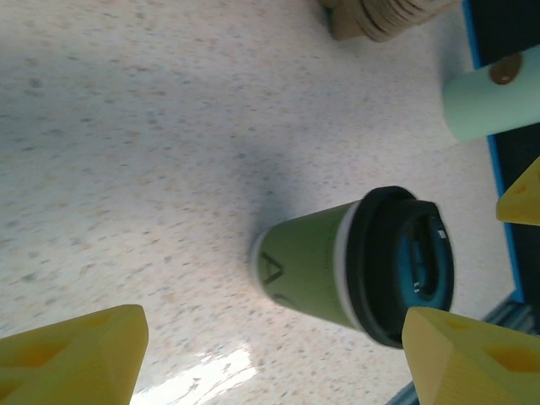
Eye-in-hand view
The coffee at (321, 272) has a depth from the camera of 6.9 in.
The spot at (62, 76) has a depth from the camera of 7.4 in.
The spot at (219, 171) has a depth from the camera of 9.6 in.
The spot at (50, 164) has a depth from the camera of 7.0 in.
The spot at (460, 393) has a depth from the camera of 2.6 in.
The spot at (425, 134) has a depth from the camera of 18.2 in.
